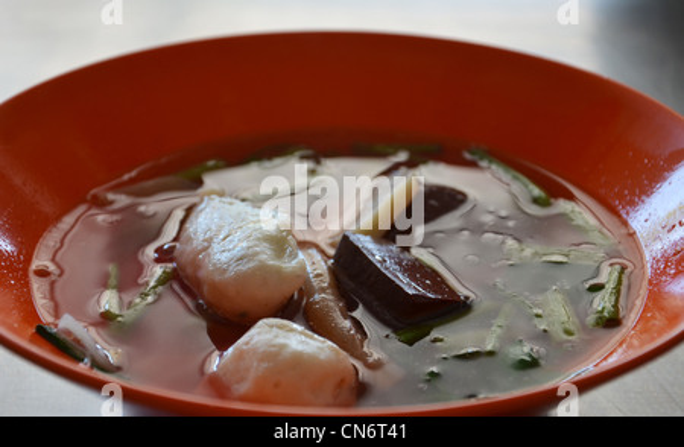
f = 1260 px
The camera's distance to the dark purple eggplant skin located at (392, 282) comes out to 10.9 inches.
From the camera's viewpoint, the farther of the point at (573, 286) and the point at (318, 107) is the point at (318, 107).
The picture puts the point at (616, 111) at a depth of 13.3 inches.
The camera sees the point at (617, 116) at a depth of 13.2 inches.
